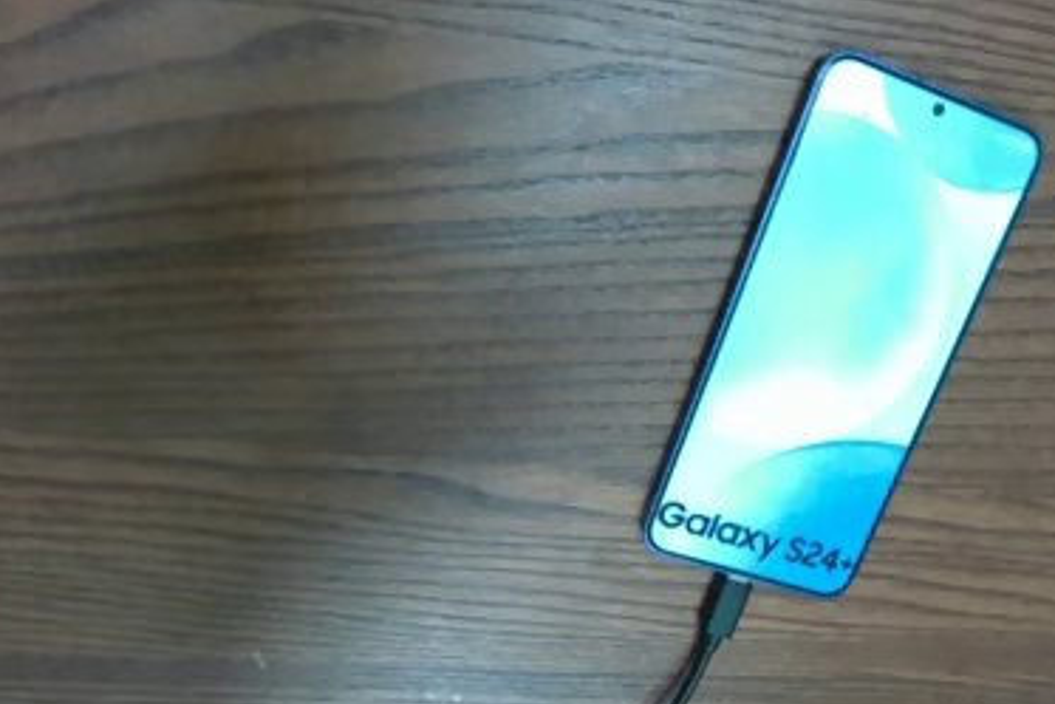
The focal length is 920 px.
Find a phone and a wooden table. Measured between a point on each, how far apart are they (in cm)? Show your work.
Phone: pixel (847, 320), depth: about 28.6 cm
Wooden table: pixel (97, 377), depth: about 26.6 cm
Difference in the image plane: about 22.5 cm
Depth difference = 28.6 - 26.6 = 2.0 cm
Straight-line distance = sqrt(difference in the image plane^2 + depth difference^2) = sqrt(22.5^2 + 2.0^2) = 22.6 cm
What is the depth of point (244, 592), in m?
0.29
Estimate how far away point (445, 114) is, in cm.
25.8
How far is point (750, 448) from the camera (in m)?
0.29
